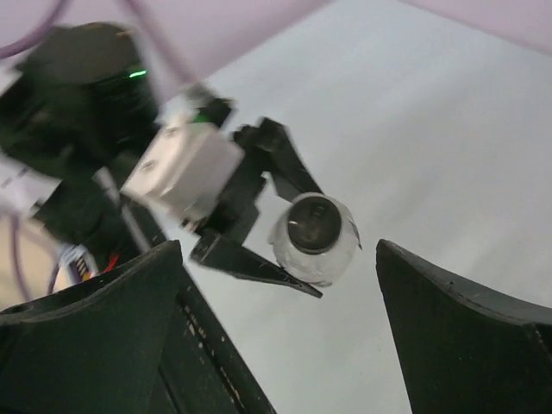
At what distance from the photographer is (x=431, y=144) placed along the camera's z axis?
0.525 meters

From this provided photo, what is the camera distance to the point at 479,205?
1.486 feet

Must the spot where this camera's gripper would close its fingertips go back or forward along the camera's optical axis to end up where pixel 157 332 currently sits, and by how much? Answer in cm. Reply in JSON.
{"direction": "back", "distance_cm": 3.0}

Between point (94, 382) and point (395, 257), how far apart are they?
0.101 metres

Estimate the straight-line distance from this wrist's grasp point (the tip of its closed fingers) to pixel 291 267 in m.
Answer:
0.073

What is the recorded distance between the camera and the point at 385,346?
38.4 cm

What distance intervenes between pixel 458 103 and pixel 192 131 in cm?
54.6

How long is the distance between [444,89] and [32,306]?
654 mm

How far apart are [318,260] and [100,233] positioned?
0.399 m

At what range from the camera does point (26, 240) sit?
0.590 metres

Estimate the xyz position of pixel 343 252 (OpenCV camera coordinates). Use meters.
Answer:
(0.037, 0.025, 0.196)

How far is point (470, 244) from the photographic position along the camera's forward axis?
1.400ft

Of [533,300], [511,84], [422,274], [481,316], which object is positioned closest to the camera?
[481,316]

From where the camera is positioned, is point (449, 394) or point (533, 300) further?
point (533, 300)

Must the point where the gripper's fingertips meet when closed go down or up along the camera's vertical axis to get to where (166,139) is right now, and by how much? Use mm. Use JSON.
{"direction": "up", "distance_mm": 49}

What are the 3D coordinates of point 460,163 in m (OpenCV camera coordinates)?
(0.266, -0.068, 0.495)

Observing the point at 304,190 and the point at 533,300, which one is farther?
the point at 533,300

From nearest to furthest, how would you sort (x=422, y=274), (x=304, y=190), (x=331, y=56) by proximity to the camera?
(x=422, y=274) → (x=304, y=190) → (x=331, y=56)

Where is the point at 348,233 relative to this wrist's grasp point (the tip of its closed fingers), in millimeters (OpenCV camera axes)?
(40, -3, 42)

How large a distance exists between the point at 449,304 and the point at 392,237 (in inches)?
15.18

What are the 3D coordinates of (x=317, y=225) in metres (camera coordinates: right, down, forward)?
(0.020, 0.009, 0.183)

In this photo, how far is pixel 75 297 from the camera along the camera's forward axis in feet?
0.274

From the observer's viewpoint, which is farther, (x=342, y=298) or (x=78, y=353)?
(x=342, y=298)

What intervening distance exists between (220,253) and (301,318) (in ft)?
0.808

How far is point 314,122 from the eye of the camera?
603 mm

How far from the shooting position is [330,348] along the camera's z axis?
0.395 m

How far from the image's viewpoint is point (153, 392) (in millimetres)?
404
